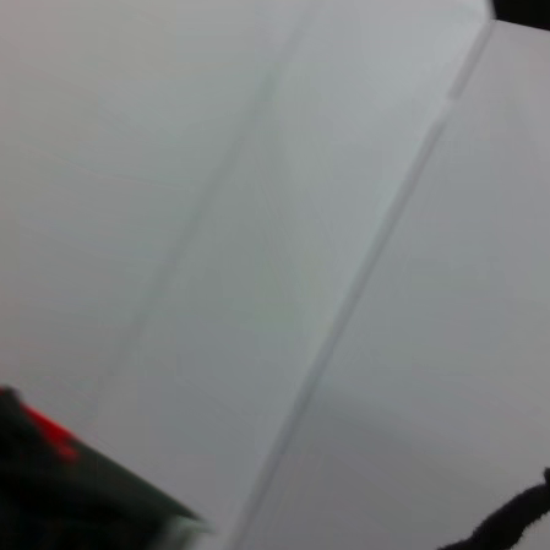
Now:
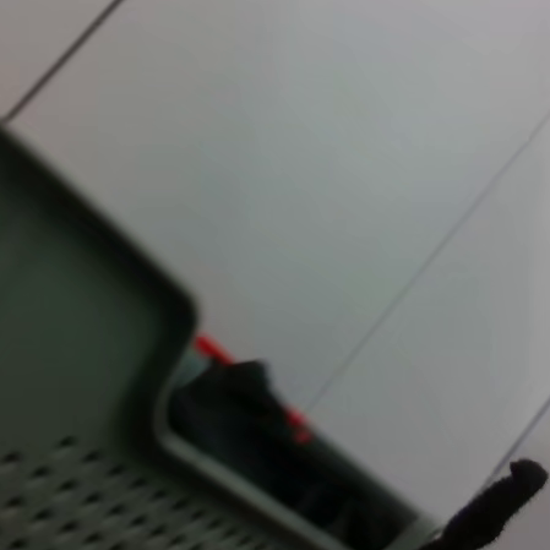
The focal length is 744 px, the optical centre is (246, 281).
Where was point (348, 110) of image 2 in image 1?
[47, 97]
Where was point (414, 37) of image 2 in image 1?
[105, 15]
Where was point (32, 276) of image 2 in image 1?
out of view
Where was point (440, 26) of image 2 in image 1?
[130, 2]
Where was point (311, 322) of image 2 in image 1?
[51, 318]
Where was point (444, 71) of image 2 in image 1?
[144, 47]
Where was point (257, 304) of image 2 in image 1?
out of view
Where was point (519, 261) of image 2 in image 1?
[255, 221]
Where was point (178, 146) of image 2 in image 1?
out of view
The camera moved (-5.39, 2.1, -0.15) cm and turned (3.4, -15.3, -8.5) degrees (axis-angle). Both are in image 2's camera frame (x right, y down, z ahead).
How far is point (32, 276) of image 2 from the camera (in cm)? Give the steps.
Match in image 1: out of view, so can't triangulate
Depth by eye ≈ 17.4 cm
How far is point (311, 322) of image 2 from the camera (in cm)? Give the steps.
Match in image 1: (51, 318)
Lens distortion: small
Without the rotation = (51, 318) rotated by (-3.4, 15.3, 8.5) degrees = (247, 347)
Parallax in x = 247 − 311 = -64 px
Pixels from centre = 247 − 246 = 1 px
Depth = (focal length × move right − pixels from centre × move ahead) ÷ parallax = (744 × (-5.39) − 1 × (-0.15)) ÷ (-64) = (-4010.16 − (-0.15)) ÷ (-64) = -4010.01 ÷ (-64) = 62.7 cm
